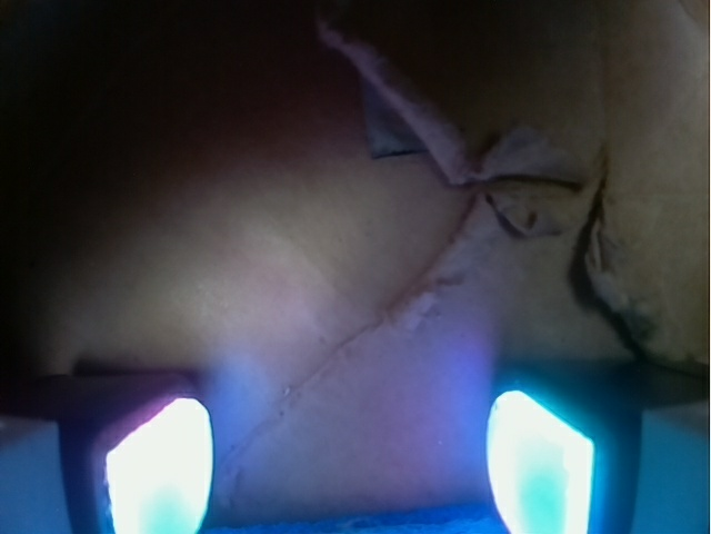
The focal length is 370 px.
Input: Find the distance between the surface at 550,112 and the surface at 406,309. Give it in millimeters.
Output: Best guess: 46 millimeters.
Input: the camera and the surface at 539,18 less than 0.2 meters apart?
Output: yes
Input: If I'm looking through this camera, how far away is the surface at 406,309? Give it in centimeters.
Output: Roughly 7.0 centimeters from the viewpoint.
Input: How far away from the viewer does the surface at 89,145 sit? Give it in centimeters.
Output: Maybe 6.8 centimeters.
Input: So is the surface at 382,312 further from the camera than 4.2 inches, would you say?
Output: no
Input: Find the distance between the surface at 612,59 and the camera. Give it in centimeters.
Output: The depth is 6.4 centimeters.
